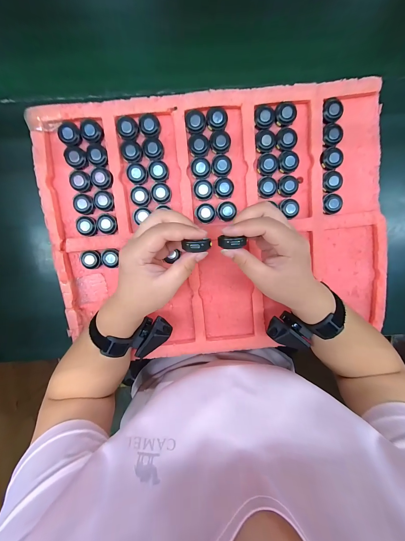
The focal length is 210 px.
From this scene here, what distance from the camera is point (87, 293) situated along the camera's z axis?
0.343 m

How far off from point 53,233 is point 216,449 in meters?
0.348

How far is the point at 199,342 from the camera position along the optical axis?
0.348 meters

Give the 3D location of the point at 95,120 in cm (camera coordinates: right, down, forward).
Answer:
(-15.0, -20.9, 29.9)

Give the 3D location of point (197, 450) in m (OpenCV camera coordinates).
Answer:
(-0.005, 0.185, 0.221)

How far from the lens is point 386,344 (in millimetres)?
306

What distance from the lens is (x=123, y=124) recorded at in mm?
299

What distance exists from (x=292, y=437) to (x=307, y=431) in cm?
1.7

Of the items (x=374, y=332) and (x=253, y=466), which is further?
(x=374, y=332)

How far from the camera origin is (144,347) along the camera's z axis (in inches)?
11.82

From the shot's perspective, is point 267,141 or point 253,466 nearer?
point 253,466

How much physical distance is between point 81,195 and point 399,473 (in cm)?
46.6

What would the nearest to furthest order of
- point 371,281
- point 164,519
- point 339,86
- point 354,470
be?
point 164,519 < point 354,470 < point 339,86 < point 371,281

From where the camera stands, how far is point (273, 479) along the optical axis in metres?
0.201

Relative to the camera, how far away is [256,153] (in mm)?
315

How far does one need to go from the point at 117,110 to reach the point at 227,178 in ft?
0.582

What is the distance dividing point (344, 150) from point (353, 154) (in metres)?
0.013

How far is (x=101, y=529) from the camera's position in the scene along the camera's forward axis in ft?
0.523

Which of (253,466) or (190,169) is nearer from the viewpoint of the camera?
(253,466)

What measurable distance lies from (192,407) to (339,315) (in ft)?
0.692

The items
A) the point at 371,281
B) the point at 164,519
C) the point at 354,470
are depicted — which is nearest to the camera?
the point at 164,519

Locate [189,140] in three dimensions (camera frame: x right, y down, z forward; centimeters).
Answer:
(-1.9, -18.6, 30.7)

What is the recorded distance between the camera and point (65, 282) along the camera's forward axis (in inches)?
12.88
